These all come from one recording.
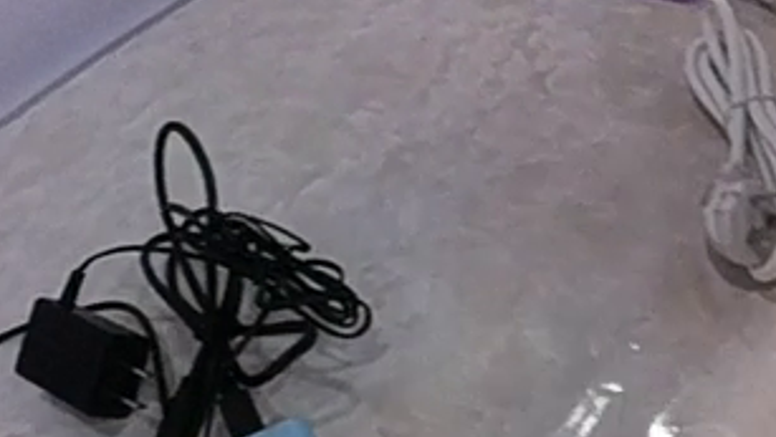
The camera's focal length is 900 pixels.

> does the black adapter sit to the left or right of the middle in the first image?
left
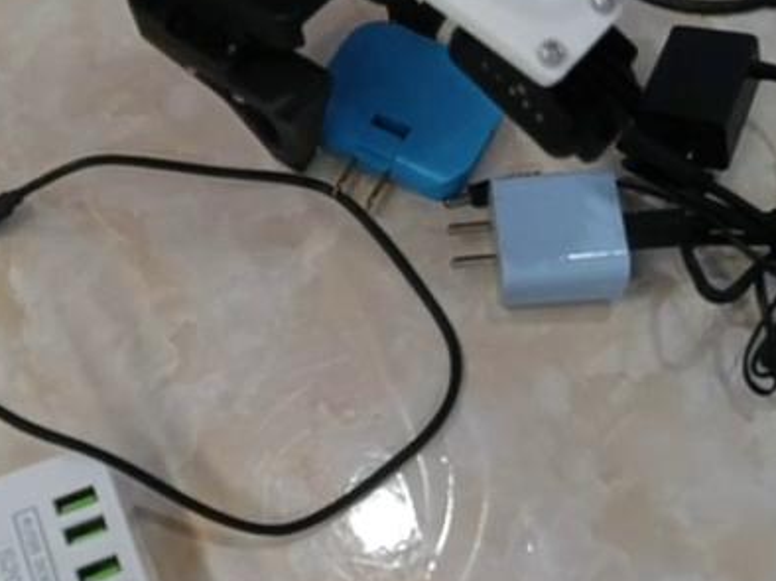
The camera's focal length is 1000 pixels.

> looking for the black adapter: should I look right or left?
right
